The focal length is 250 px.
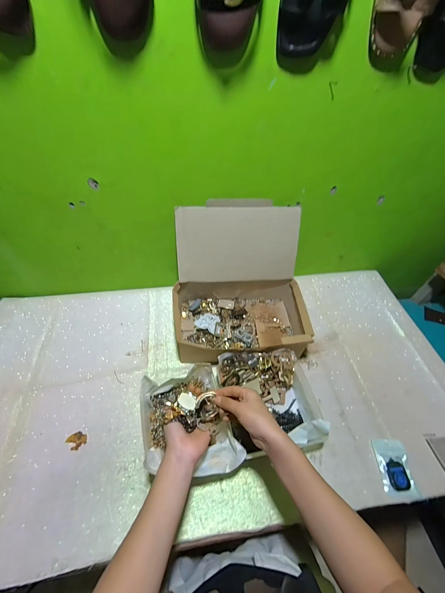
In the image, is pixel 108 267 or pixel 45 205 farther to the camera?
pixel 108 267

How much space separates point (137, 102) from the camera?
1.445 ft

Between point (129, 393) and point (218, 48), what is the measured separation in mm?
682

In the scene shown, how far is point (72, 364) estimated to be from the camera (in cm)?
62.2

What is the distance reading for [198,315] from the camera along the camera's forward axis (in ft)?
2.38

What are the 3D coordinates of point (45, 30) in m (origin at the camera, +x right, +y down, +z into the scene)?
(-0.254, -0.382, 0.362)

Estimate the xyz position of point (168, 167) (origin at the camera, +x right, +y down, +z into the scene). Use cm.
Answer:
(-11.3, -27.2, 53.1)

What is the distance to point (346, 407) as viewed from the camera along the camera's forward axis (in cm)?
58.8

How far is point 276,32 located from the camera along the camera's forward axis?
0.40m

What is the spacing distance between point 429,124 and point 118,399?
3.100 ft

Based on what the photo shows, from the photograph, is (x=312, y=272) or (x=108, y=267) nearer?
(x=108, y=267)

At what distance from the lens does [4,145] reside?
45.5cm

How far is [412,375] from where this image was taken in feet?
2.09

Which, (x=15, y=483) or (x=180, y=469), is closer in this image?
(x=180, y=469)

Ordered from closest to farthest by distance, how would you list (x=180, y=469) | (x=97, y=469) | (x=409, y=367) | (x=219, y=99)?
1. (x=180, y=469)
2. (x=219, y=99)
3. (x=97, y=469)
4. (x=409, y=367)

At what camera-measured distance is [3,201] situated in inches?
20.56

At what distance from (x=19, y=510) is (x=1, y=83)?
720 millimetres

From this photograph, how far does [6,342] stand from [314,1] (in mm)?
900

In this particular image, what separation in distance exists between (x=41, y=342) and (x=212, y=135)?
0.64 m

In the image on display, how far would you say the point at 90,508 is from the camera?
457 mm

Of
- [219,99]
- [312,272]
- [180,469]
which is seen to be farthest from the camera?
[312,272]

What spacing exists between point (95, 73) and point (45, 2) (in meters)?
0.08

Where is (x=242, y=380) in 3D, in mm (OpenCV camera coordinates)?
(45, 189, 564)
